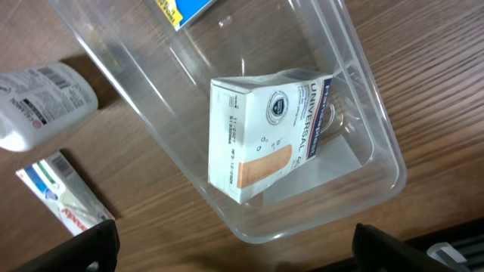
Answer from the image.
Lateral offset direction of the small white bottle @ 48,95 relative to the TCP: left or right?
left
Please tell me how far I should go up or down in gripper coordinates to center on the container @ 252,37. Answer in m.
0.060 m up
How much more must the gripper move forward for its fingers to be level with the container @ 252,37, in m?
approximately 0.167 m
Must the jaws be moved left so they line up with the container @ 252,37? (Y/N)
N
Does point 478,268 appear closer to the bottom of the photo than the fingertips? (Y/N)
Y
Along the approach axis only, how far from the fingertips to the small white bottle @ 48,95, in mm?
approximately 128 mm
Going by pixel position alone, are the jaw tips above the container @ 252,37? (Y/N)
N
